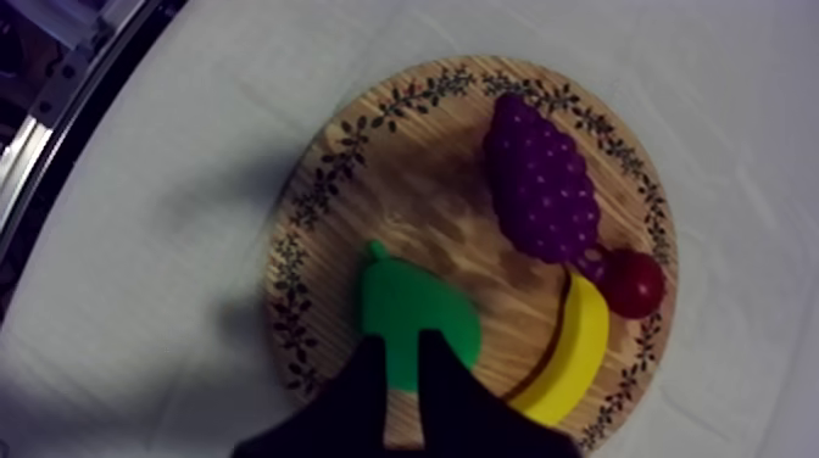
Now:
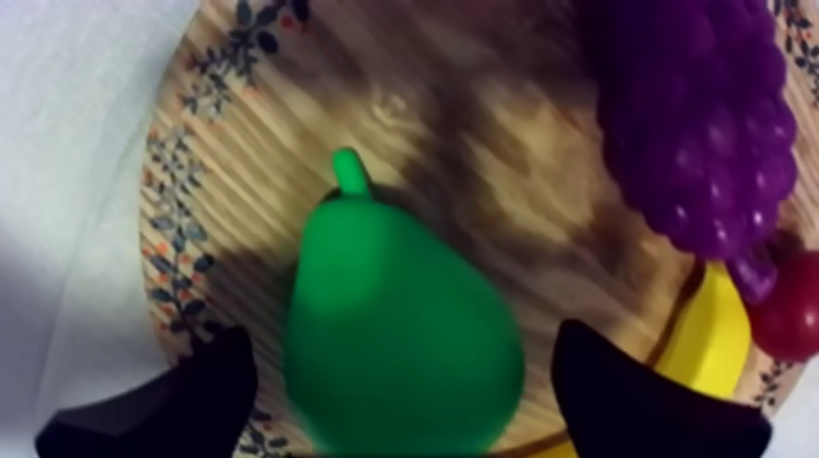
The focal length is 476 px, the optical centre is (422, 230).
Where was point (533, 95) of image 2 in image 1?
[461, 204]
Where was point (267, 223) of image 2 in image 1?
[338, 280]
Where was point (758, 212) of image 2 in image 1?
[582, 234]
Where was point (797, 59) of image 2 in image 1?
[607, 150]
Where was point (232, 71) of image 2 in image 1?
[316, 204]
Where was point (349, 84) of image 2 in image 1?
[373, 208]
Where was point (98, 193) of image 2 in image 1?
[229, 274]
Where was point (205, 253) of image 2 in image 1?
[306, 300]
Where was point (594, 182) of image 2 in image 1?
[497, 241]
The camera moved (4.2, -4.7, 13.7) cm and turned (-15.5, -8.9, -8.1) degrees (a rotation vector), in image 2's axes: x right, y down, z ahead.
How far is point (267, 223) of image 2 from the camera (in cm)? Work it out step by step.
In image 1: (338, 280)
Lens distortion: small
Without the rotation = (338, 280) rotated by (15.5, 8.9, 8.1) degrees = (415, 144)
Disparity in x = 415 - 267 = 148 px
Pixels from centre = 415 - 422 = -7 px
Depth = (focal length · move right - pixels from centre · move ahead) / disparity = (476 · 4.2 - (-7) · 13.7) / 148 = (1999.2 - (-95.9)) / 148 = 2095.1 / 148 = 14.2 cm
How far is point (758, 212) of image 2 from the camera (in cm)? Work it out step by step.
In image 1: (582, 234)
Lens distortion: too large to triangulate
Estimated depth ≈ 10.9 cm
